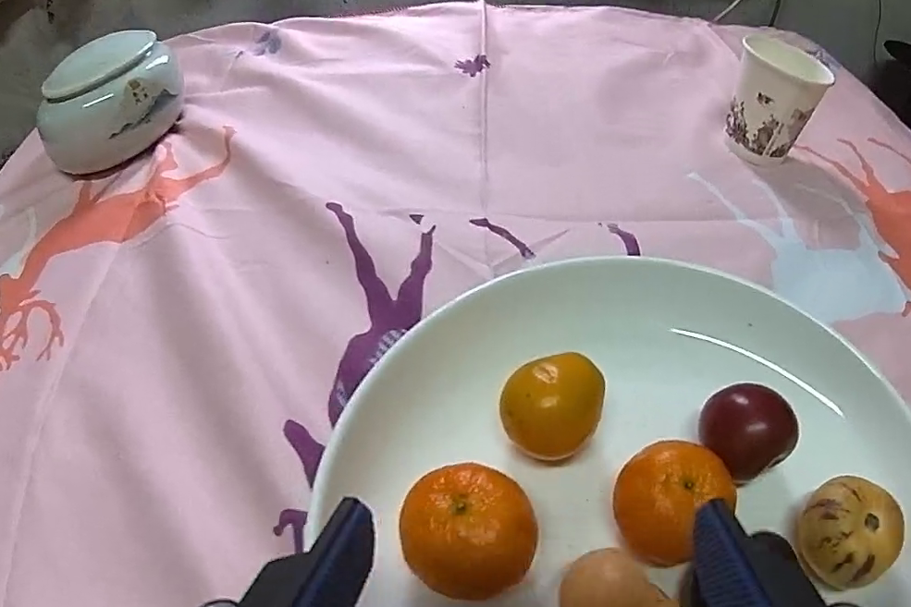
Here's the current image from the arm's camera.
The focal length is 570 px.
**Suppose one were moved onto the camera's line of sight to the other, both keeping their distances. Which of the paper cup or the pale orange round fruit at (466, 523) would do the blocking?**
The pale orange round fruit.

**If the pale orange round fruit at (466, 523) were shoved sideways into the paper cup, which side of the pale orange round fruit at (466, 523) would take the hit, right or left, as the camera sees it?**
Right.

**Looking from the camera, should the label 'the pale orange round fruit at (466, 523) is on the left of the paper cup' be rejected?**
No.

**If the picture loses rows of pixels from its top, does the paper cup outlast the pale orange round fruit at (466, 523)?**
No.

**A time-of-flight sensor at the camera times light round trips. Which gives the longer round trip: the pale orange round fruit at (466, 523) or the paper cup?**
The paper cup.

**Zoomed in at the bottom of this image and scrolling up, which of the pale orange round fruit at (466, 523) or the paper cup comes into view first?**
The pale orange round fruit.

